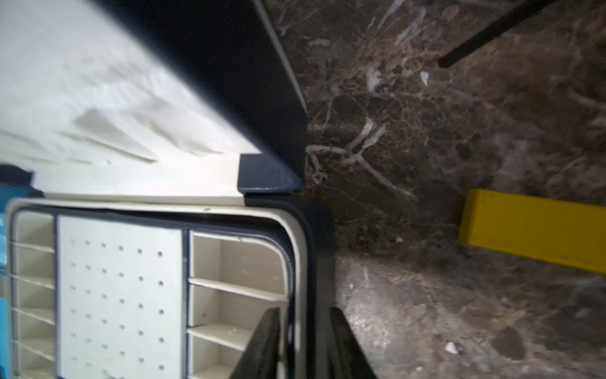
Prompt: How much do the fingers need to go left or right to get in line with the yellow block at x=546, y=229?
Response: 12.3 centimeters right

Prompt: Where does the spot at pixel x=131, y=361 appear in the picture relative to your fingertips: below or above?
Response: below

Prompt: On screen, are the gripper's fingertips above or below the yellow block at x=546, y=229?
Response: below

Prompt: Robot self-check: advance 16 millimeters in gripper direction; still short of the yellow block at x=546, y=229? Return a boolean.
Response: true

